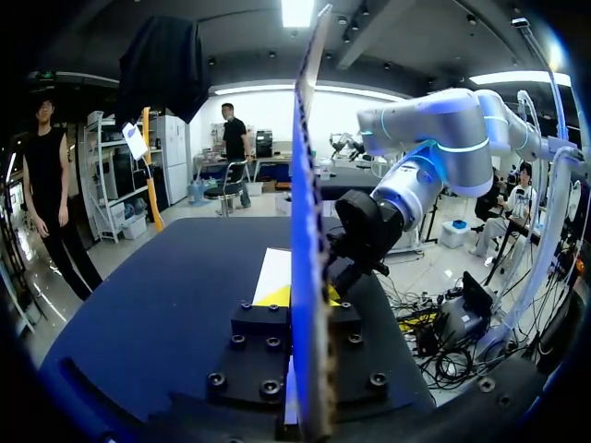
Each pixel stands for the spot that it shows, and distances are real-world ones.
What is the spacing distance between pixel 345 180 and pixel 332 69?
3960 millimetres

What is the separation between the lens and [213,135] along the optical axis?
4419mm

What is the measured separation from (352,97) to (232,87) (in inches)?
119.76

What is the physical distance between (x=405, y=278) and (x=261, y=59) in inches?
199.44

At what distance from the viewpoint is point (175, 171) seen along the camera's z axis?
11.532ft

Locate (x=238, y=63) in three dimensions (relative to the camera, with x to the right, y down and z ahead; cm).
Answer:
(-140.1, -369.6, 345.2)

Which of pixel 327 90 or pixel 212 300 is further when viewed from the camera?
pixel 327 90

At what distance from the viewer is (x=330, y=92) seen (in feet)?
13.879

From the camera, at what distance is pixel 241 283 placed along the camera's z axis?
0.374 meters

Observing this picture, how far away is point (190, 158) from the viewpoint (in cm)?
398.0

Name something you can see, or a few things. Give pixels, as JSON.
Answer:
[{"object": "cardboard", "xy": [309, 185]}]

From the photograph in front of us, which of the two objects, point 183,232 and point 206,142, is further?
point 206,142

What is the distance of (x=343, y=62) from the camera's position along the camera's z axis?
3.138 m

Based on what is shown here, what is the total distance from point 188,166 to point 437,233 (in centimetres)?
511.9

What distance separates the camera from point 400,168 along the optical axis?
1.008 ft

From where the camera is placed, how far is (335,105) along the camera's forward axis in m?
4.338

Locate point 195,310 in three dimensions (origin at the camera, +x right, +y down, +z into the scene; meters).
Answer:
(-0.185, 0.170, 0.290)
